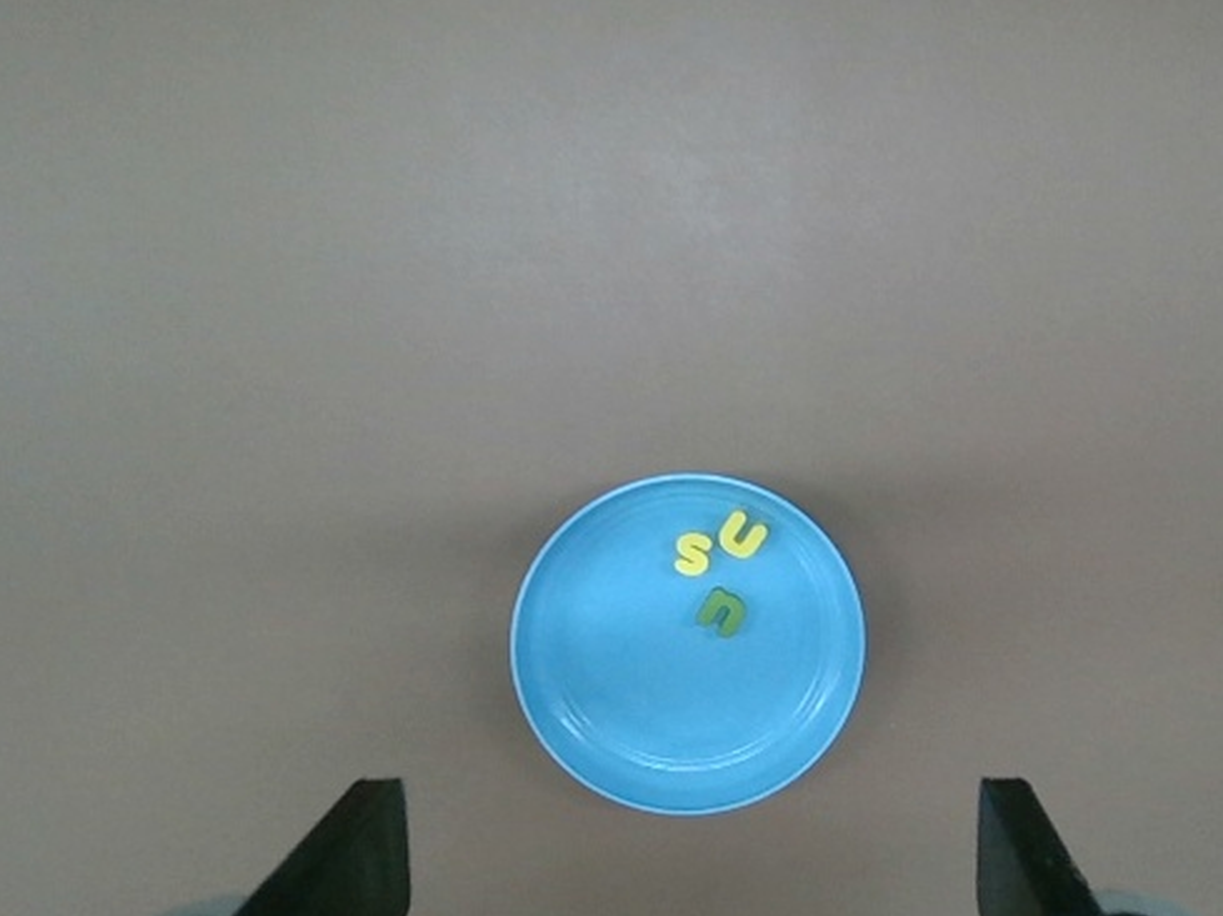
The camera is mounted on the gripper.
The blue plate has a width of 20cm.
